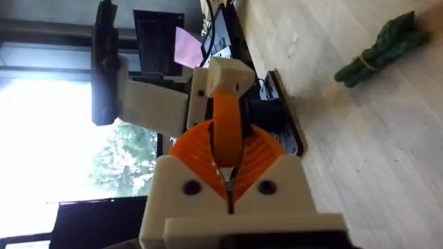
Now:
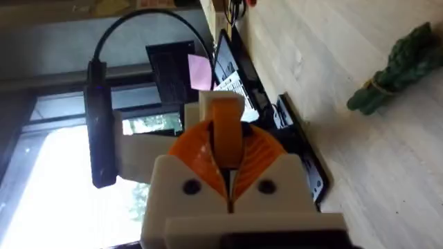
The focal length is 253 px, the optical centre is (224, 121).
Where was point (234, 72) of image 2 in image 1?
[226, 48]
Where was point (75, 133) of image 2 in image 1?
[41, 89]
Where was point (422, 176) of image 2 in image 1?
[384, 138]
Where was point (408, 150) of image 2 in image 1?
[376, 118]
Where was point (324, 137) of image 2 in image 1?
[306, 110]
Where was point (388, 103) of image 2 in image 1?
[368, 79]
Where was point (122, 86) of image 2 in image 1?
hidden
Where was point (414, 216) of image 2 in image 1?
[371, 172]
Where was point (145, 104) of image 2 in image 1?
hidden
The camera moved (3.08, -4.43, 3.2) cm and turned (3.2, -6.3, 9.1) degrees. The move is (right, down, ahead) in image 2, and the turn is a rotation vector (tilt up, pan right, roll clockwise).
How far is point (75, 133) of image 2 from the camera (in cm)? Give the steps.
Same point in image 1: (41, 89)
Lens distortion: small
Without the rotation = (41, 89) rotated by (-3.2, 6.3, -9.1) degrees = (79, 130)
Parallax in x = 79 − 75 = 4 px, too small to triangulate
Estimated depth ≈ 307.1 cm
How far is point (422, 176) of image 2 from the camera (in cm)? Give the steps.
Same point in image 1: (384, 138)
Lens distortion: small
Without the rotation = (384, 138) rotated by (-3.2, 6.3, -9.1) degrees = (428, 124)
Parallax in y = 124 − 176 = -52 px
Pixels from centre = 124 − 121 = 3 px
Depth = (focal length × move down − pixels from centre × move ahead) ÷ parallax = (253 × (-4.43) − 3 × 3.2) ÷ (-52) = (-1120.79 − 9.6) ÷ (-52) = -1130.39 ÷ (-52) = 21.7 cm
